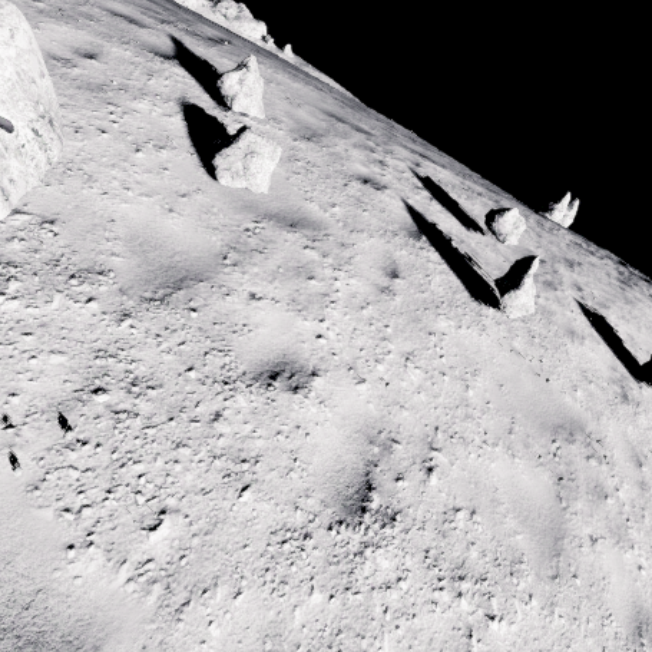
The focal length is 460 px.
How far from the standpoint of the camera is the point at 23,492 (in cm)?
220

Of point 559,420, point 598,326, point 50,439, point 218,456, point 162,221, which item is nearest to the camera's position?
point 50,439

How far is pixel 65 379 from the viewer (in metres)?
2.64

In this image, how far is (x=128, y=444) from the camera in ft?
8.66

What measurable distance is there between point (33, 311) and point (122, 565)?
5.37ft

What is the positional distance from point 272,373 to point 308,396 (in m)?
0.35

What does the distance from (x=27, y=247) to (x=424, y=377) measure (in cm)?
365

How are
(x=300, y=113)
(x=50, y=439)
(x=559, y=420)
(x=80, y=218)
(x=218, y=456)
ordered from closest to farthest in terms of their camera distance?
(x=50, y=439) → (x=218, y=456) → (x=80, y=218) → (x=559, y=420) → (x=300, y=113)

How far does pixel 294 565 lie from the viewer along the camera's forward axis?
281 cm

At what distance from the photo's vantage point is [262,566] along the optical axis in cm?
269

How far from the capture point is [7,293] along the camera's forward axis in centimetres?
274

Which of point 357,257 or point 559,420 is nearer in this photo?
point 357,257

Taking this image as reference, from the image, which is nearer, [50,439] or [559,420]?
[50,439]

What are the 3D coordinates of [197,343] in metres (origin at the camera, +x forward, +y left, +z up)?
(3.35, 0.98, -0.13)

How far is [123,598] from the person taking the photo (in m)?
2.20

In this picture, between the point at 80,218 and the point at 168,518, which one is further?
the point at 80,218

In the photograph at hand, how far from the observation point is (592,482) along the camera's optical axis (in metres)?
5.39

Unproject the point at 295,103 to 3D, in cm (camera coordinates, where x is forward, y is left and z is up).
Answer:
(755, 53, 361)

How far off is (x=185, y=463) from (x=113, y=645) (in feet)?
3.22

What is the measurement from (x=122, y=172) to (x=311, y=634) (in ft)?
12.7

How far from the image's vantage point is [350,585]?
2957 millimetres

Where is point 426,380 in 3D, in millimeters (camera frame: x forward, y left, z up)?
(4708, -983, -552)

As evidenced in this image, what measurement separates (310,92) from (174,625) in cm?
875
